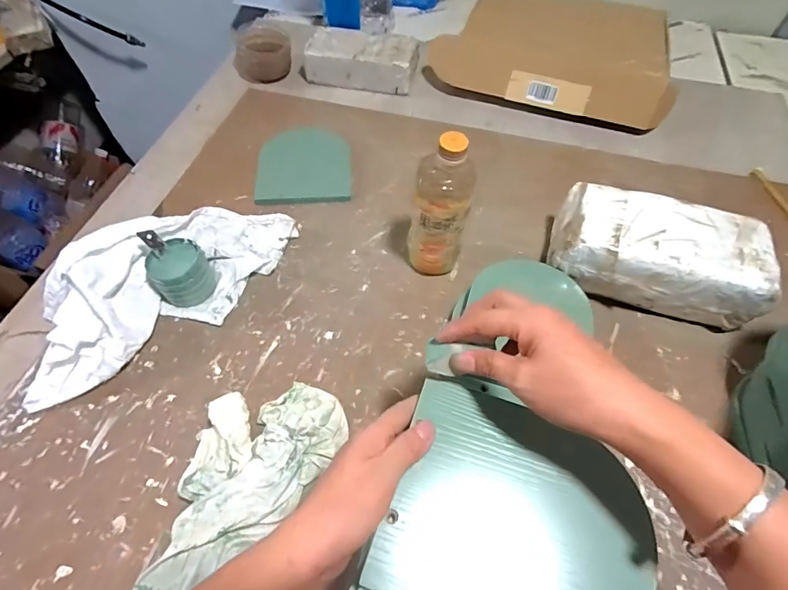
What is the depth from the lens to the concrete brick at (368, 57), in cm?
82.6
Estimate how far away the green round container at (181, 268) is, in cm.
54.0
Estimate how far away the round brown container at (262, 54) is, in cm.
83.7
